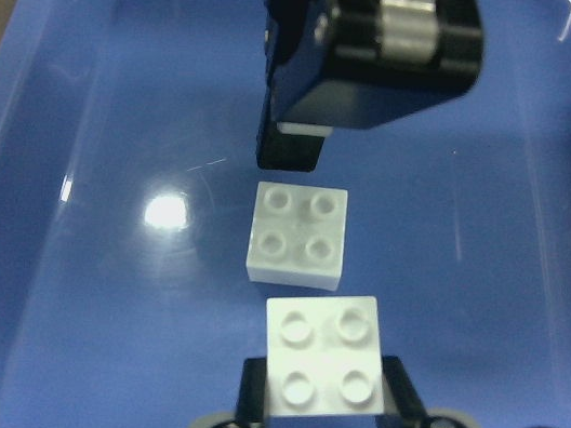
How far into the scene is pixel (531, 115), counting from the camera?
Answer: 0.211 metres.
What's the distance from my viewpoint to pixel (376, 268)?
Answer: 0.186 metres.
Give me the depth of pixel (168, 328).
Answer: 0.179 metres.
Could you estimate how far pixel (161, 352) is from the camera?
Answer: 0.175 metres.
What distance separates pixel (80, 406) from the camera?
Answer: 0.169 metres.
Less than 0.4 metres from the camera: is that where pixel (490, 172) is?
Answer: Yes.
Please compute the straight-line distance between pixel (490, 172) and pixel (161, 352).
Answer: 0.143 metres.
